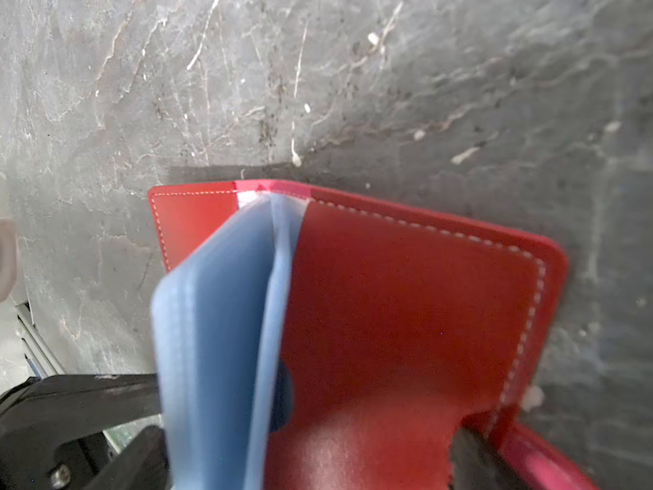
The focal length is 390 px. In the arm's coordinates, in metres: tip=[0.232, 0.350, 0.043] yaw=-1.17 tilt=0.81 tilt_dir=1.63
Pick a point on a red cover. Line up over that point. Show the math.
Red cover: at (423, 300)
Where the gripper would land: (366, 396)
Offset right in the image: about 0.014 m
Offset up in the image: about 0.031 m
Image right, in the arm's axes = (cos(yaw), sin(yaw)) = (cos(-1.17), sin(-1.17)) = (0.390, -0.921)
Image up, in the arm's axes = (-sin(yaw), cos(yaw)) = (0.921, 0.390)
Move = offset right * image right + offset up * image up = 0.014 * (0.390, -0.921) + 0.031 * (0.921, 0.390) = (0.034, -0.001) m
New position = tip + move = (0.232, 0.350) + (0.034, -0.001) = (0.266, 0.349) m
Length of the move = sqrt(0.034^2 + (-0.001)^2) = 0.034 m
Already lined up (within 0.02 m)? 0.034 >= 0.02, so no
